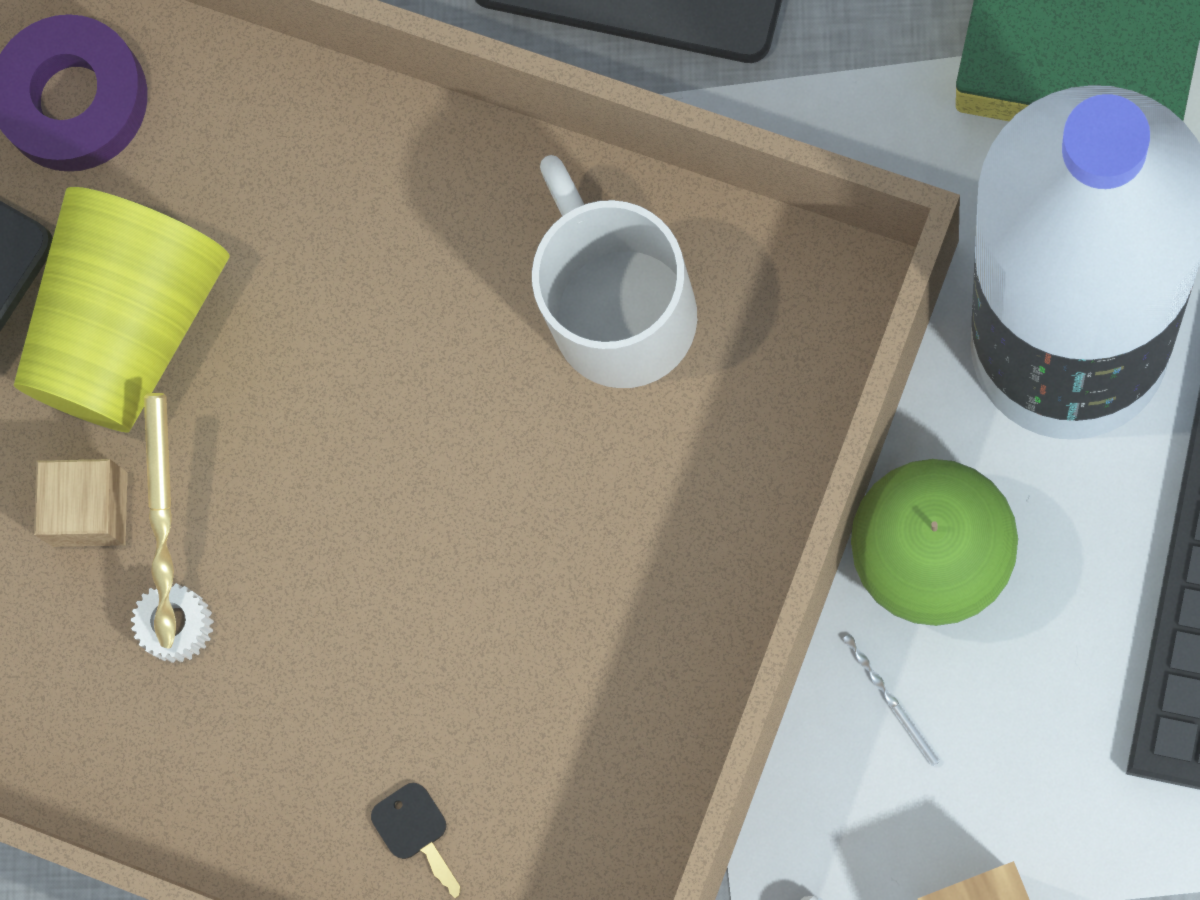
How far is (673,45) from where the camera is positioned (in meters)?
1.455

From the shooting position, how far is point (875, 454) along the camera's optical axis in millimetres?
1390

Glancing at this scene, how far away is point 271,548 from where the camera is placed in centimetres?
142.8

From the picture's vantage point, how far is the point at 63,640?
4.690 ft

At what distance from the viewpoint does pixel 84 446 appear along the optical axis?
4.747 ft

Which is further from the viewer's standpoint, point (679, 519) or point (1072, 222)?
point (679, 519)

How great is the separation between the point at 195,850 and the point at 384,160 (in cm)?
32.6

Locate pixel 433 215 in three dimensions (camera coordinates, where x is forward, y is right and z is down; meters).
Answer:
(1.452, -0.076, -0.107)

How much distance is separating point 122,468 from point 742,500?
283 mm

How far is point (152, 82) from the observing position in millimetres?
1479

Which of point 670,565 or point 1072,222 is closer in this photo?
point 1072,222

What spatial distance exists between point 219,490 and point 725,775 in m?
0.281

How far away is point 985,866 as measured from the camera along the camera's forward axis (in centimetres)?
137.0

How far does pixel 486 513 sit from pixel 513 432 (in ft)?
0.127

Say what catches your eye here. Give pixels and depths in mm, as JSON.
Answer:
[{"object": "bottle", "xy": [1083, 258], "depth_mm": 1156}]

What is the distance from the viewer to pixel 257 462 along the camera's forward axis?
4.714 ft

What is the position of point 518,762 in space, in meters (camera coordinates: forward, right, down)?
(1.397, -0.036, 0.138)
